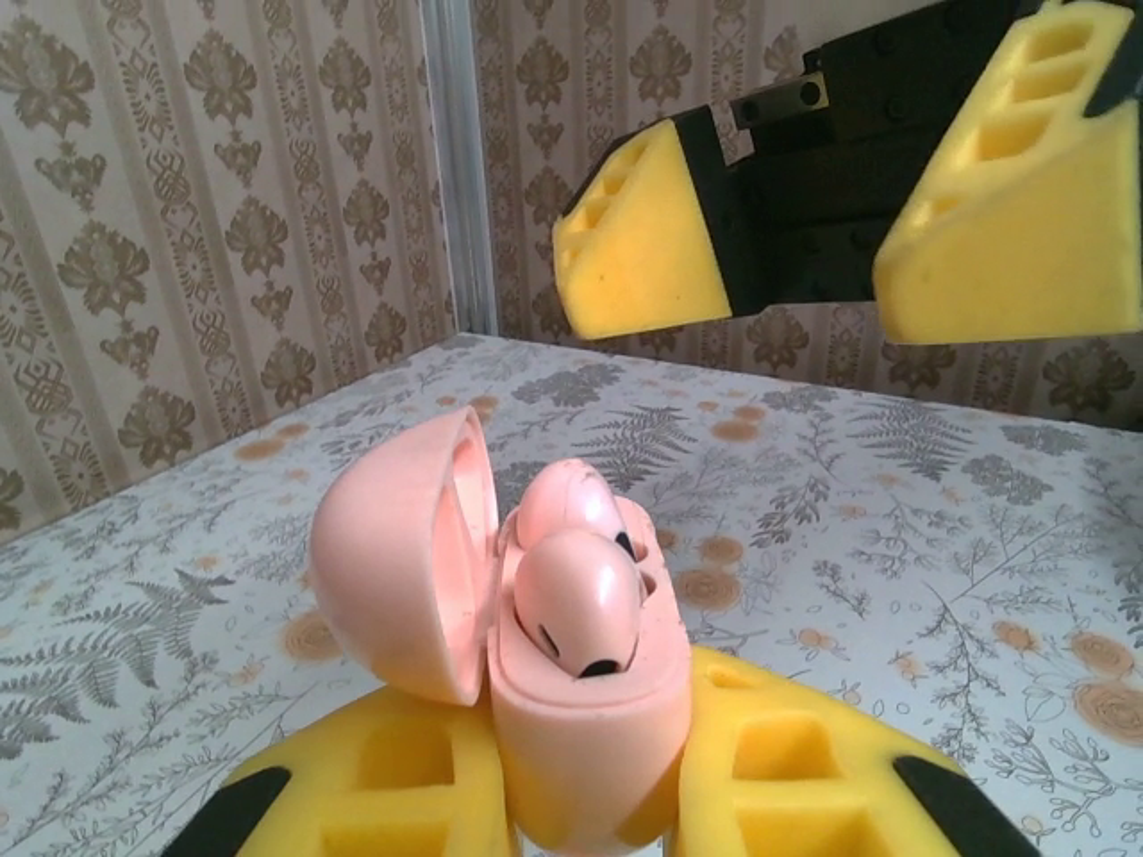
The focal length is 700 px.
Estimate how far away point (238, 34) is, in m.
0.600
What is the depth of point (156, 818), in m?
0.288
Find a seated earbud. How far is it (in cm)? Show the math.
Pixel: (577, 581)
Opposite edges: (577, 531), (577, 677)
Size in pixels = 677 - 531 = 146 px
Actual size ~ 1.4 cm
Depth = focal length * actual size / size in pixels = 700 * 1.4 / 146 = 6.7 cm
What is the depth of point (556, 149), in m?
0.795
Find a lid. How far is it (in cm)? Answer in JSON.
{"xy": [402, 540], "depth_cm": 6.2}
